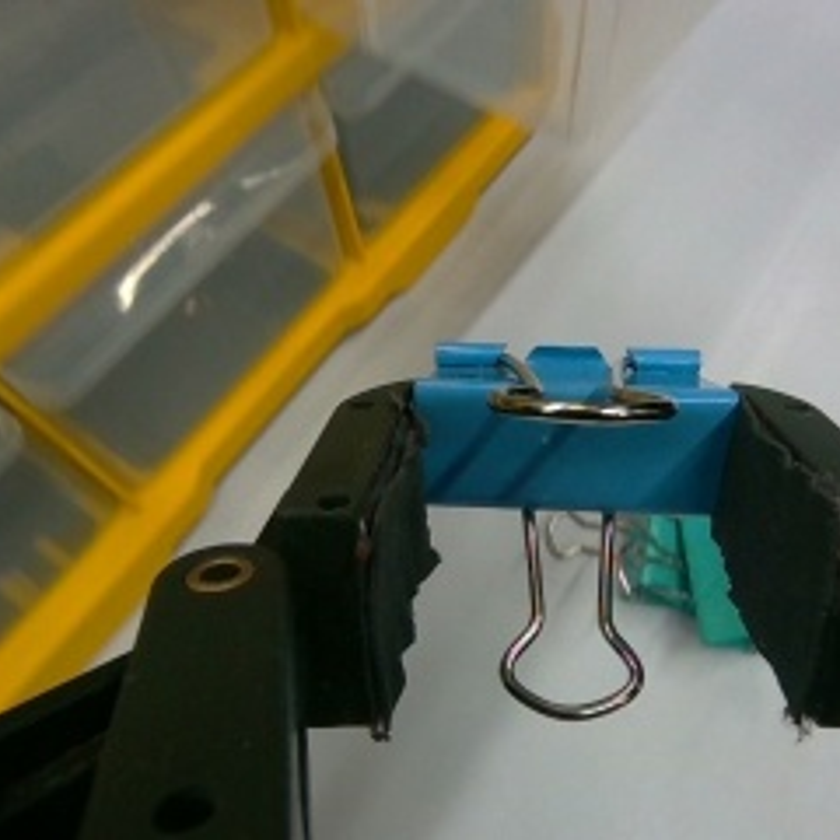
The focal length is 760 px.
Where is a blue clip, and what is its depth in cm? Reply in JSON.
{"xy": [502, 460], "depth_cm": 9.5}
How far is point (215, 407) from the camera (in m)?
0.262
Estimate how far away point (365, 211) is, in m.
0.283
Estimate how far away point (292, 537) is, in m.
0.071
